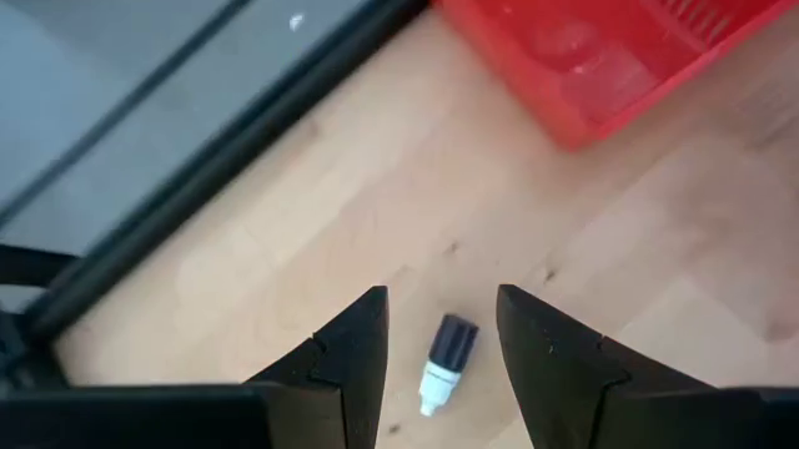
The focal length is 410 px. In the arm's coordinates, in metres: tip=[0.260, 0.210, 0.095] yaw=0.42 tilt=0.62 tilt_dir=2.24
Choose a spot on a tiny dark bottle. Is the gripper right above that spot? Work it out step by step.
Tiny dark bottle: at (446, 362)
Spot straight below the gripper: (456, 314)
Offset right in the image ~ -0.005 m
Offset up in the image ~ -0.022 m
Image right, in the arm's axes = (cos(yaw), sin(yaw)) = (cos(0.42), sin(0.42)) = (0.913, 0.408)
Image up, in the arm's axes = (-sin(yaw), cos(yaw)) = (-0.408, 0.913)
Move = offset right * image right + offset up * image up = -0.005 * (0.913, 0.408) + (-0.022) * (-0.408, 0.913) = (0.004, -0.022) m
Target = tip + move = (0.260, 0.210) + (0.004, -0.022) = (0.264, 0.188) m
Distance to move = sqrt(0.004**2 + (-0.022)**2) = 0.022 m
Lined up (within 0.02 m)? 0.022 >= 0.02, so no
